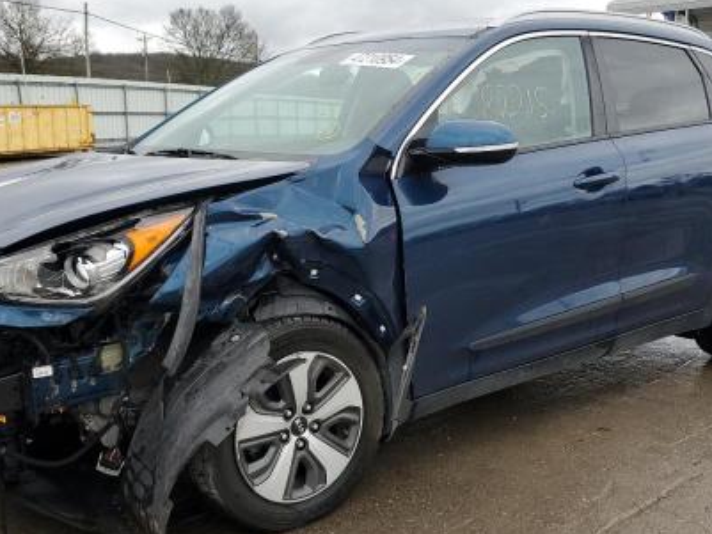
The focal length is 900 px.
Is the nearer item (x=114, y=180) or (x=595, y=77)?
(x=114, y=180)

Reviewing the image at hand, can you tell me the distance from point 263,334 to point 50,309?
0.65 metres

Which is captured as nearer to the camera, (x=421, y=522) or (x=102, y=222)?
(x=102, y=222)

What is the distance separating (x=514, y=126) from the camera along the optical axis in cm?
371

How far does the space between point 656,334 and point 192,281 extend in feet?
8.54

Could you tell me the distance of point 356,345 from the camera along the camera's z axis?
308 cm

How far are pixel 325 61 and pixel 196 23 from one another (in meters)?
60.5

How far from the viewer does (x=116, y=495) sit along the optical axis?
274 centimetres

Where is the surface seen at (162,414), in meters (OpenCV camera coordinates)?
(-0.57, 0.44, 2.64)

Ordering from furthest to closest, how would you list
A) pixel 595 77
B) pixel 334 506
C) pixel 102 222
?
pixel 595 77 → pixel 334 506 → pixel 102 222

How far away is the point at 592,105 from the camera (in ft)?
13.2

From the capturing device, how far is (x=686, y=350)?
5.42 metres

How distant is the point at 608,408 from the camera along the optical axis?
4374 mm

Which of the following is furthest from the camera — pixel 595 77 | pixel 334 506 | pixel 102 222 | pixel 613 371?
pixel 613 371

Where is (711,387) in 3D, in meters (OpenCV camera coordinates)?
(1.83, 0.62, 4.68)

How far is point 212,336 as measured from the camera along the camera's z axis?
283cm

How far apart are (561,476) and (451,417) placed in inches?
30.8

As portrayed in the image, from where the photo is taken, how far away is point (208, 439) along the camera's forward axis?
8.72 ft

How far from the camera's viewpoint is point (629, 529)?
10.2ft

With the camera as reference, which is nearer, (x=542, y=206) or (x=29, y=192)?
(x=29, y=192)

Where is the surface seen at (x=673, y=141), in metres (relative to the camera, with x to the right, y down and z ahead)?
(1.48, -0.59, 4.32)

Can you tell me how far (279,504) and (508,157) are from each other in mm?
1517

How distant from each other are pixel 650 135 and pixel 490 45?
1.02 meters
